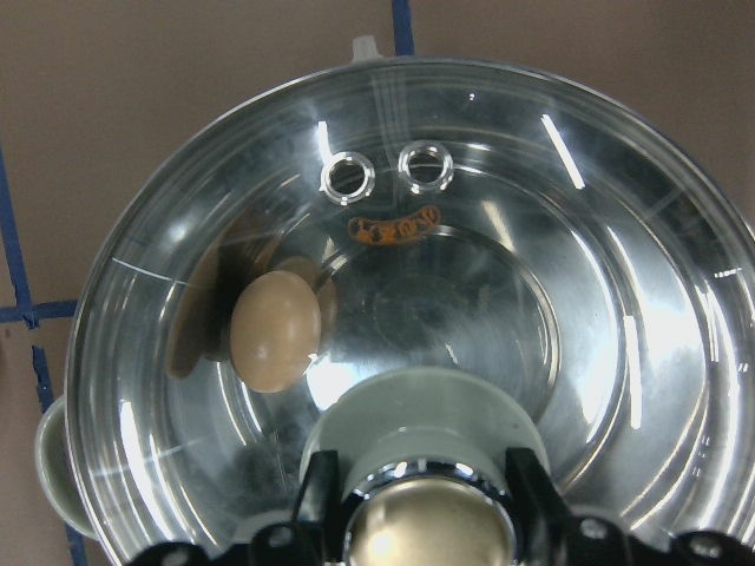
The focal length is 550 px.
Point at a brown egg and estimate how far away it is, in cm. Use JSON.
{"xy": [276, 311], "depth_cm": 24.7}
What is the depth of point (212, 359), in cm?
24.8
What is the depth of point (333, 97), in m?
0.190
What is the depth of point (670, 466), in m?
0.222
